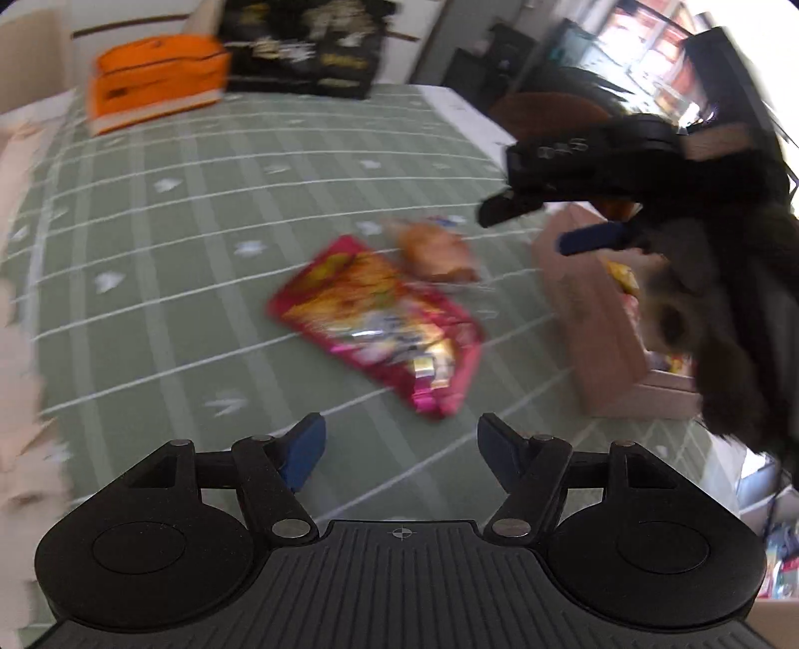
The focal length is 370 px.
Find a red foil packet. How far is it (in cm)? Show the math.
Location: (403, 334)
Edge pixels: (303, 269), (471, 379)
Apparent span = sqrt((471 - 303)^2 + (379 - 269)^2) = 201 px
Physical span: about 12.7 cm
Distance from the camera = focal length * physical span / apparent span = 370 * 12.7 / 201 = 23.4 cm
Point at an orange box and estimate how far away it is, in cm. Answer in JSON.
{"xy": [165, 75], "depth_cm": 25.3}
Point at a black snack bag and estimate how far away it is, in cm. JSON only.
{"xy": [284, 46], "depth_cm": 34.9}
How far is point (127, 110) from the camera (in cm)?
25.0
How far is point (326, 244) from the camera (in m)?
0.263
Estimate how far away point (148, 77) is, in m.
0.240
